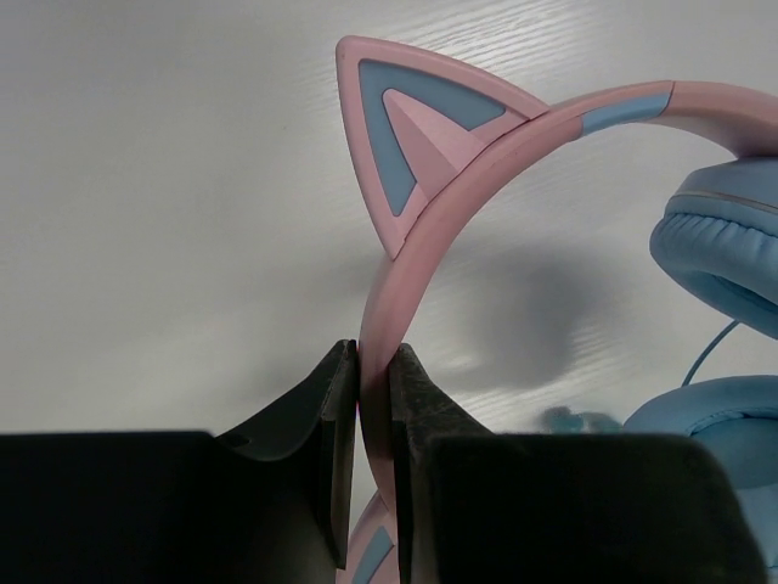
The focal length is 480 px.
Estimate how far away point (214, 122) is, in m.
0.234
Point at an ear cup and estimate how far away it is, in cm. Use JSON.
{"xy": [714, 242], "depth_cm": 13.6}
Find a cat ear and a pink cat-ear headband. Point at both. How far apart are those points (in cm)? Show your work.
Cat ear: pixel (422, 112), depth ~ 11.9 cm
Pink cat-ear headband: pixel (441, 133), depth ~ 12.0 cm
Offset across the image ~ 0.7 cm
Depth offset = 12.0 - 11.9 = 0.1 cm
Straight-line distance = sqrt(offset across the image**2 + depth offset**2) = sqrt(0.7**2 + 0.1**2) = 0.7 cm
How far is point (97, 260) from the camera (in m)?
0.238
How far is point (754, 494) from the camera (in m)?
0.139
